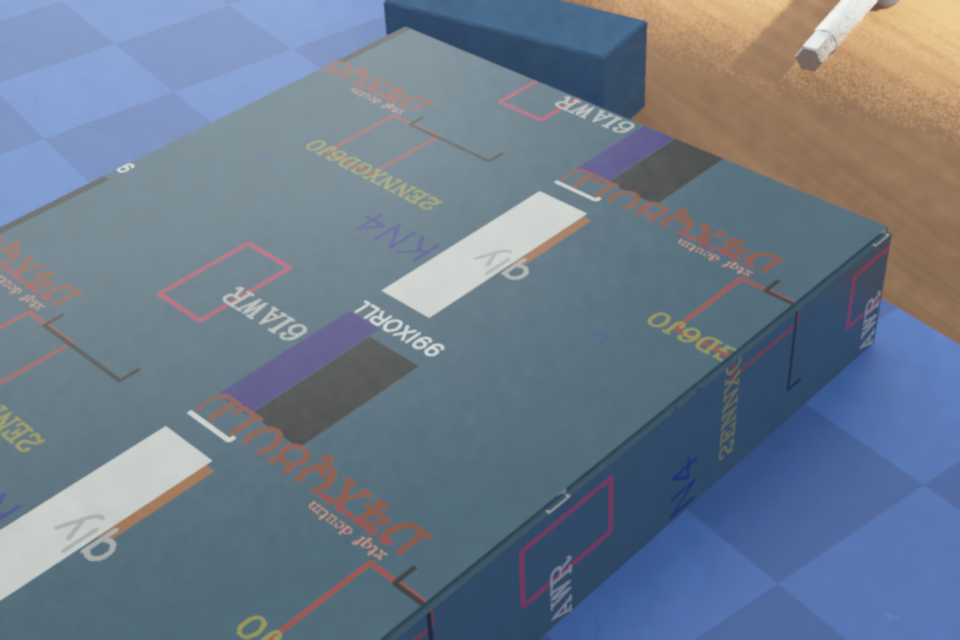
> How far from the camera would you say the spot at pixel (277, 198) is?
0.281m or so.
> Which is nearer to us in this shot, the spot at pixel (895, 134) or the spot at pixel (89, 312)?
The spot at pixel (89, 312) is closer to the camera.
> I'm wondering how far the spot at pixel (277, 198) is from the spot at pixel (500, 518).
0.098m
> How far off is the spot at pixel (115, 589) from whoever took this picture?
The spot at pixel (115, 589) sits about 0.203m away.
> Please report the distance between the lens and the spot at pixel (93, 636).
0.196m, roughly.
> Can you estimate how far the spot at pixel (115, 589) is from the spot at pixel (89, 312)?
Around 0.068m.
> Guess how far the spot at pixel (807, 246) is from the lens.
Maybe 0.261m.
